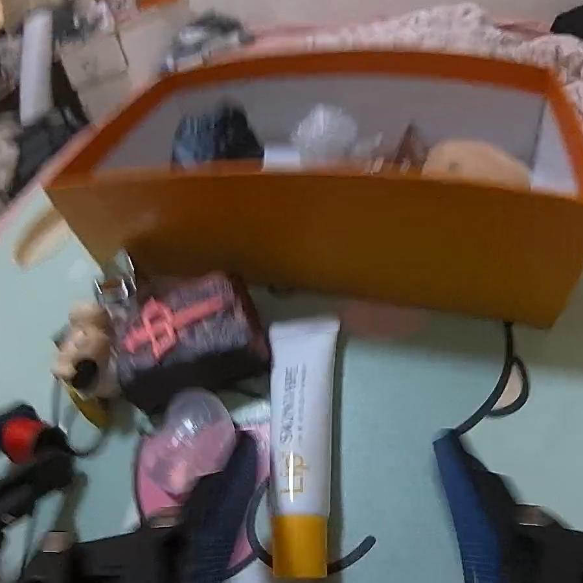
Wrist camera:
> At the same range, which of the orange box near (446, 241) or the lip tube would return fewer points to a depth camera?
The lip tube
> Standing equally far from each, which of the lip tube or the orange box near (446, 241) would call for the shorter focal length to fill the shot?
The orange box
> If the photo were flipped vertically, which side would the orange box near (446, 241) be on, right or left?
Right
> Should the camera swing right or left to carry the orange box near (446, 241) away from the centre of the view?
Left
